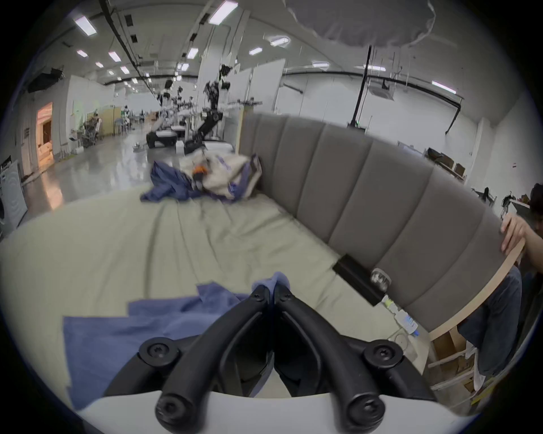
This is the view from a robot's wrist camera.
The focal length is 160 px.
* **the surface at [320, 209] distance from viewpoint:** 0.476 m.
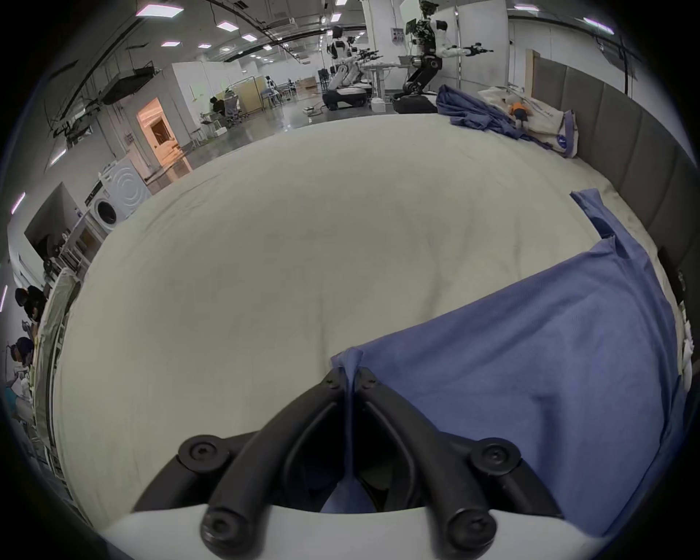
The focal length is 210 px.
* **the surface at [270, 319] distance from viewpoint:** 0.150 m.
